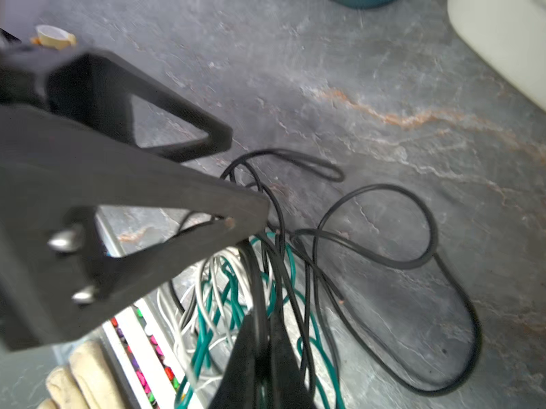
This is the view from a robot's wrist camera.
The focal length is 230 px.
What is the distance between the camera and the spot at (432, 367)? Around 15.8 cm
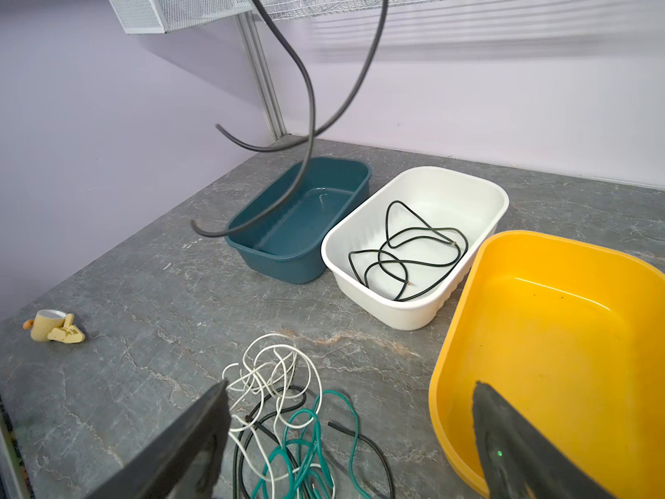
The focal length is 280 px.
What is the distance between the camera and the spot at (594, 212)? Around 38.6 cm
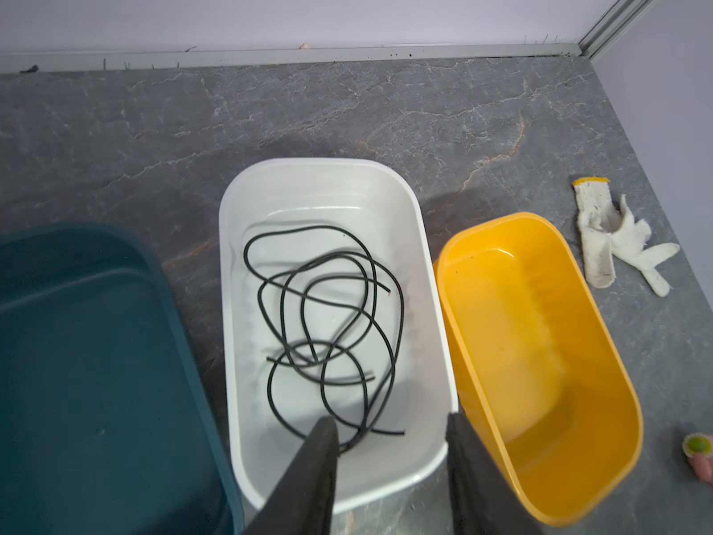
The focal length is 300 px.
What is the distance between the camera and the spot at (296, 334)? Around 28.3 cm
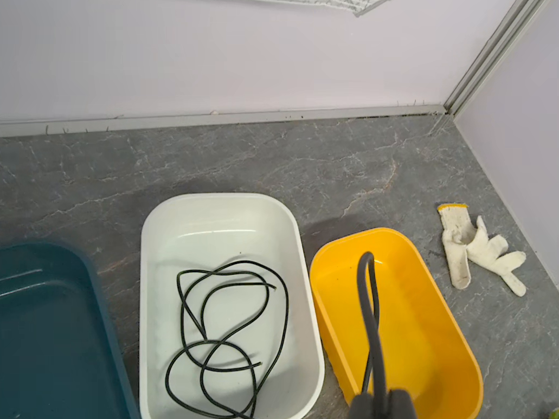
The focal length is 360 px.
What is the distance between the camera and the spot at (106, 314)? Around 37.6 cm
